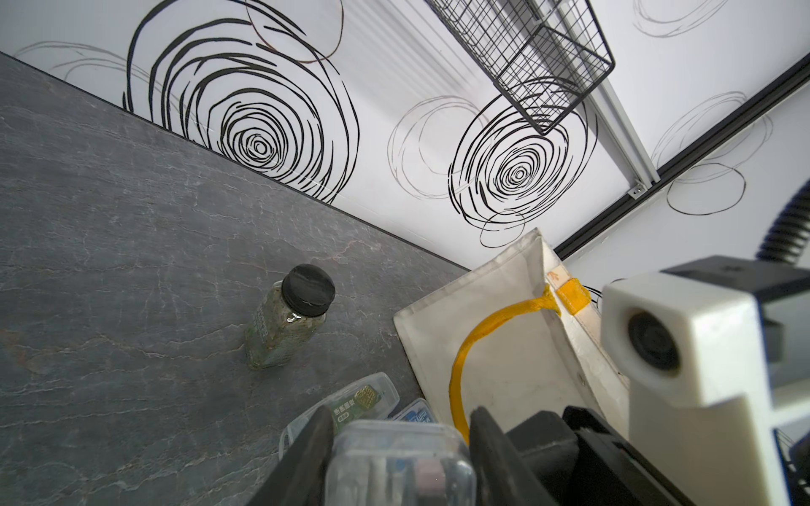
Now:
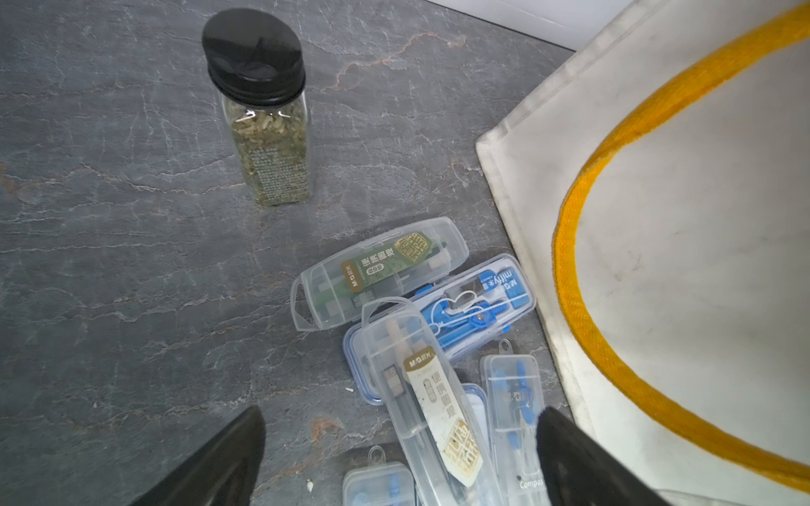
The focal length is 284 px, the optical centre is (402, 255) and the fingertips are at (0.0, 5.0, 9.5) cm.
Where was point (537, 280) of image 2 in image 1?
[440, 416]
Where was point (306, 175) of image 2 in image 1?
[300, 347]
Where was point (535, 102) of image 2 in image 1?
[430, 300]
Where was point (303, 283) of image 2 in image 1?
[288, 434]
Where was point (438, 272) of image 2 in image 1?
[381, 415]
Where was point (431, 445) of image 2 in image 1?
out of view
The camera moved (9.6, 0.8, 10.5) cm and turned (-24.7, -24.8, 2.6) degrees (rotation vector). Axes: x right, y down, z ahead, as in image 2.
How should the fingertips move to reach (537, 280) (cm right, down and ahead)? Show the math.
Match in image 1: (440, 416)
Lens distortion: small
Corrected for the turn = (440, 416) rotated by (24.7, 24.8, -2.6) degrees = (573, 286)
Parallax in x = 573 - 537 = 36 px
Pixels from centre = 573 - 402 = 171 px
Depth = (focal length * move right - pixels from centre * move ahead) / parallax = (284 * 9.6 - 171 * 10.5) / 36 = (2726.4 - 1795.5) / 36 = 930.9 / 36 = 25.9 cm
Right of the camera ~ 12.3 cm
Down from the camera ~ 2.1 cm
From the fingertips = (right, down, depth) - fingertips = (12.3, 2.1, 25.9) - (0.0, 5.0, 9.5) = (12.3, -2.9, 16.4) cm
Between the fingers? no
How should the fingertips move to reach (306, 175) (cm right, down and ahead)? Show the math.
Match in image 1: (300, 347)
Lens distortion: small
Corrected for the turn = (300, 347) rotated by (24.7, 24.8, -2.6) degrees = (431, 220)
Parallax in x = 431 - 306 = 125 px
Pixels from centre = 431 - 402 = 29 px
Depth = (focal length * move right - pixels from centre * move ahead) / parallax = (284 * 9.6 - 29 * 10.5) / 125 = (2726.4 - 304.5) / 125 = 2421.9 / 125 = 19.4 cm
Right of the camera ~ -6.6 cm
Down from the camera ~ -5.2 cm
From the fingertips = (right, down, depth) - fingertips = (-6.6, -5.2, 19.4) - (0.0, 5.0, 9.5) = (-6.6, -10.2, 9.9) cm
Between the fingers? no
